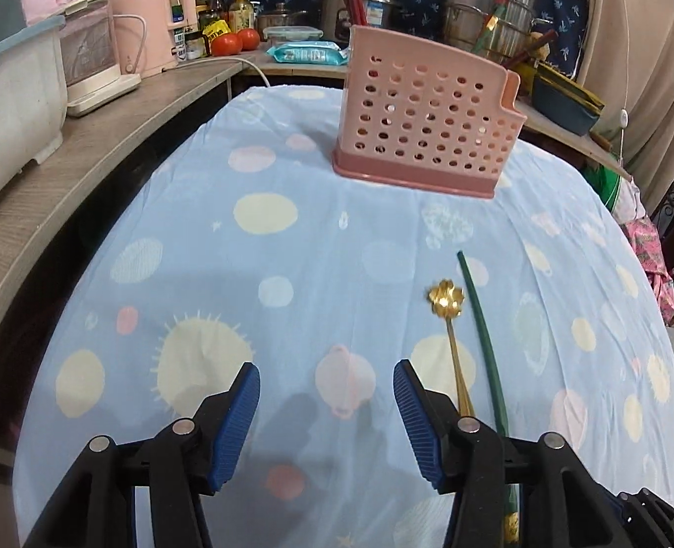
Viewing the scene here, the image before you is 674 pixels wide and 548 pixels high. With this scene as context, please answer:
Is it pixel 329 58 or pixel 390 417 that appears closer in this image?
pixel 390 417

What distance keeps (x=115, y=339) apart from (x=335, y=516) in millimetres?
170

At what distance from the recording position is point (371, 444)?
0.144 m

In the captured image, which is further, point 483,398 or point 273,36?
point 273,36

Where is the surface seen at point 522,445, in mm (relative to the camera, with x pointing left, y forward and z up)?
(-55, 67, -49)

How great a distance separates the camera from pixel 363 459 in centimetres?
13.8

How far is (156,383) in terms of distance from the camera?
0.146 m

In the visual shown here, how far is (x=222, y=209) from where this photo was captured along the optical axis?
0.239m

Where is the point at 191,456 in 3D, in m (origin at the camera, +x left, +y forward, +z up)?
(0.037, 0.062, -0.047)

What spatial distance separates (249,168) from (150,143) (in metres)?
0.155

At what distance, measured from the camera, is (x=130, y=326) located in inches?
6.47

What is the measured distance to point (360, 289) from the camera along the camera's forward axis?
20.6cm

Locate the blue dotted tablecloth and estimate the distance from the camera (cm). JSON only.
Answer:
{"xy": [204, 273], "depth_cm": 19.8}

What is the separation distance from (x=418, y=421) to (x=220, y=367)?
118mm

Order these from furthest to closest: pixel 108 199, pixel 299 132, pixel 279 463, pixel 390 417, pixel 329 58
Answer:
pixel 329 58 → pixel 299 132 → pixel 108 199 → pixel 390 417 → pixel 279 463

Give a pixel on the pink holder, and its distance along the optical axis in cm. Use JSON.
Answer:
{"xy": [425, 129], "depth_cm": 25.0}

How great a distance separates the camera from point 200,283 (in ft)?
0.630

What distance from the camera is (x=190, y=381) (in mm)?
151

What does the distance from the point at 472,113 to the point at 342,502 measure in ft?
1.018
